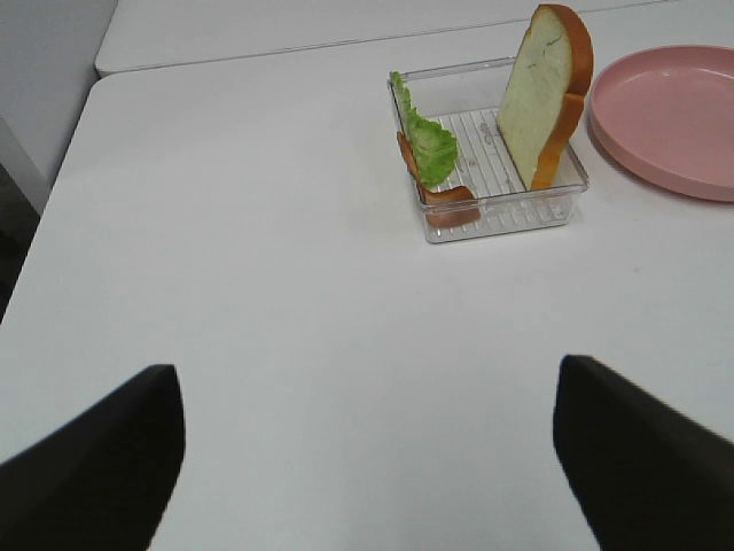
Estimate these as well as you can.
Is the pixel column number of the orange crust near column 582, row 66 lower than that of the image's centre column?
no
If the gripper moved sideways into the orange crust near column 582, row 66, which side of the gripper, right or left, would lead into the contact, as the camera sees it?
right
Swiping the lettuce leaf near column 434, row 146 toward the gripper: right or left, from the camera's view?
left
